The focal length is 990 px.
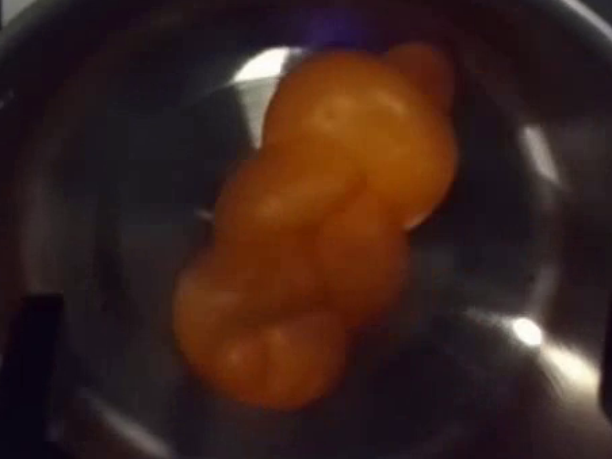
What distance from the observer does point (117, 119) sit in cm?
17.9

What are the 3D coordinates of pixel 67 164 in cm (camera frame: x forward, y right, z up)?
(17.7, -4.4, 1.2)

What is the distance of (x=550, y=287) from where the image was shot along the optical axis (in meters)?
0.19

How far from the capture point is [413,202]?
0.562ft

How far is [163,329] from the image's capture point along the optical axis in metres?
0.19

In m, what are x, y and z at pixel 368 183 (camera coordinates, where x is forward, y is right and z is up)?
(0.169, 0.010, 0.008)

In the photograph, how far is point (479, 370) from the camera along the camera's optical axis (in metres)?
0.19

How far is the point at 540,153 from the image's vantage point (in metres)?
0.18

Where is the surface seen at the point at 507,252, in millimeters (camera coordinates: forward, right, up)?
(189, 36, -4)

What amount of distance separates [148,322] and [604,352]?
8.0 centimetres

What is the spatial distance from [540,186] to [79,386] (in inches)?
3.61

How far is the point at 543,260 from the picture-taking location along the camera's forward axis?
188 mm

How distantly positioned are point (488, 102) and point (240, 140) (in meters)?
0.04

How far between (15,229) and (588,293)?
10.2cm

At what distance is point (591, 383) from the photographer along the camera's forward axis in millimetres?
184

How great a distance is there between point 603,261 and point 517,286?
0.02m

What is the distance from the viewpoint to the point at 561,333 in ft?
0.62
